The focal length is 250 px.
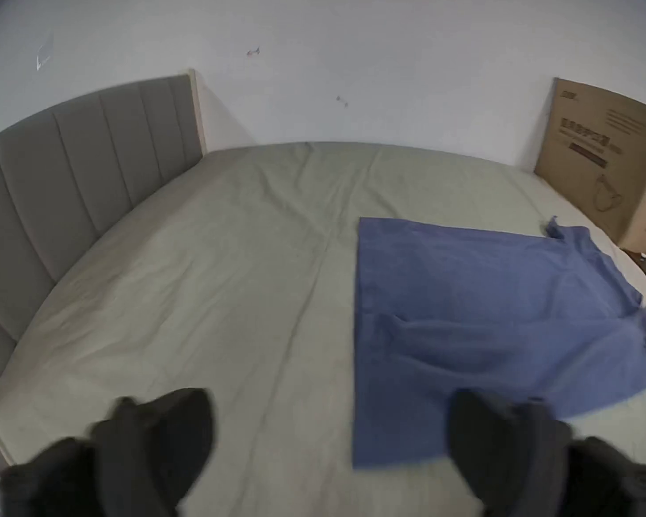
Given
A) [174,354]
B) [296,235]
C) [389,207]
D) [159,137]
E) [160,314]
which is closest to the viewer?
[174,354]

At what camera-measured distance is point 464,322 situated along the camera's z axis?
0.839ft

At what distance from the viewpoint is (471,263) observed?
0.340 m

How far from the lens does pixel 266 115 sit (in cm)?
90.1

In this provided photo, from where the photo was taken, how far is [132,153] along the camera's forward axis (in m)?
0.554

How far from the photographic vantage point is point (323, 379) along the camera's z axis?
218 millimetres

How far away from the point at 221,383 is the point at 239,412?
0.038 m

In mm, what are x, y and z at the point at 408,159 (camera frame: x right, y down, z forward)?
(274, -326, 755)

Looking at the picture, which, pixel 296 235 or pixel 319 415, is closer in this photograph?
pixel 319 415

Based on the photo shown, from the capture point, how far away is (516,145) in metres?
0.827

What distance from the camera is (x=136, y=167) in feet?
1.908

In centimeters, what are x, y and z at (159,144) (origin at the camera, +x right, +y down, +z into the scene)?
(-53.1, -38.0, 66.2)

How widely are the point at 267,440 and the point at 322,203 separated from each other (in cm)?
41.8

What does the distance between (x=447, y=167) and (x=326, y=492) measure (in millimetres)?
853

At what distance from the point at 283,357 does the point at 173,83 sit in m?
0.984

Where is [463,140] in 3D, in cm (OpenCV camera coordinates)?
(57.0, -50.0, 86.8)

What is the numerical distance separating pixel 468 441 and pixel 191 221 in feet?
1.776

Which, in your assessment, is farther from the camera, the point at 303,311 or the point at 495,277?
the point at 495,277

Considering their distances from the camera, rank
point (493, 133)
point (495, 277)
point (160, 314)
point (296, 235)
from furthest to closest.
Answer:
1. point (493, 133)
2. point (296, 235)
3. point (495, 277)
4. point (160, 314)

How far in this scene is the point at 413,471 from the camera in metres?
0.144

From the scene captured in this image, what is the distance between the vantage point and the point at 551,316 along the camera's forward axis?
25.1 cm

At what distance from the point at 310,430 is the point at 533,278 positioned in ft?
1.288

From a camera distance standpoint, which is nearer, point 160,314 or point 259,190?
point 160,314
